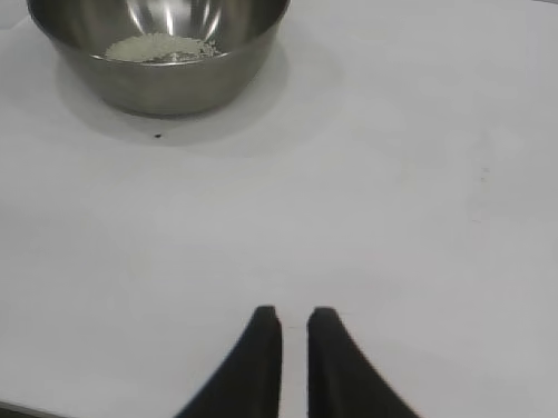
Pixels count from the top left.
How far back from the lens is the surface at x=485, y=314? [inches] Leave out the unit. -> 14.9
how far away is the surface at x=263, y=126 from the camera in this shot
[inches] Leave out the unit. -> 19.3
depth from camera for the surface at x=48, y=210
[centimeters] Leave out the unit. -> 42.3
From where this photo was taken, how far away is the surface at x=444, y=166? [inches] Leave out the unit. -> 18.3
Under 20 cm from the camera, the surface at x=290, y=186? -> No.
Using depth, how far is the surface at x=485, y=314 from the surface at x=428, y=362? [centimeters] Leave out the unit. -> 5.6
